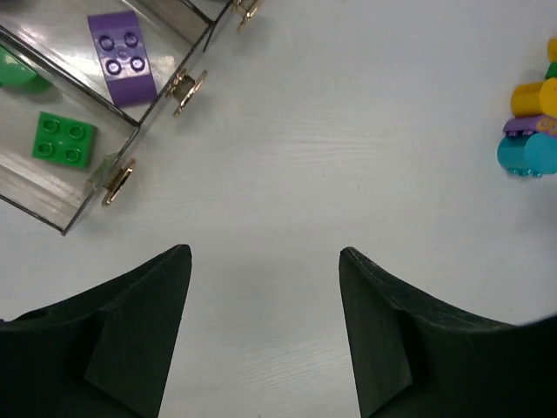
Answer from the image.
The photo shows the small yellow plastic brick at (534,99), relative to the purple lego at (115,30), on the right.
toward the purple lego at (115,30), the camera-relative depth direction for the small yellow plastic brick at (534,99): closer
